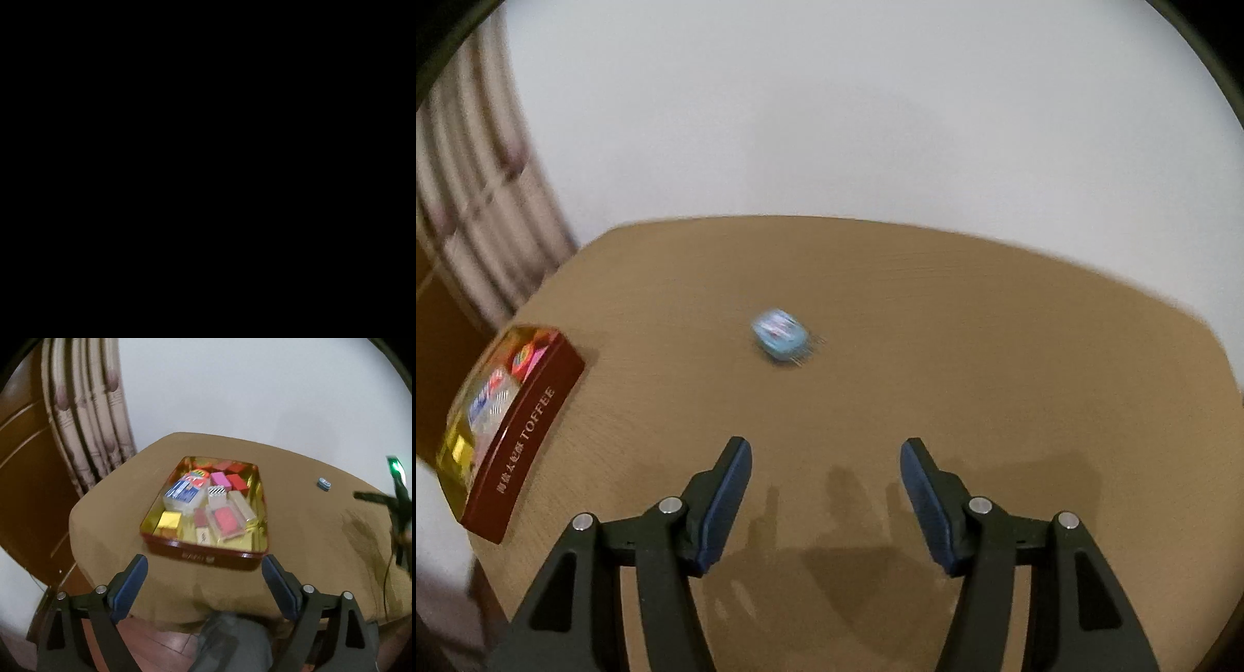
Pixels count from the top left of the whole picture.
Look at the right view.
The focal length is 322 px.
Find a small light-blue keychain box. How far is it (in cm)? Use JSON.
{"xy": [780, 336], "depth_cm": 21.5}
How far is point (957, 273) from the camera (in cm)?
26.8
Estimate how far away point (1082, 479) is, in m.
0.133
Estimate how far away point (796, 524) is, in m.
0.153
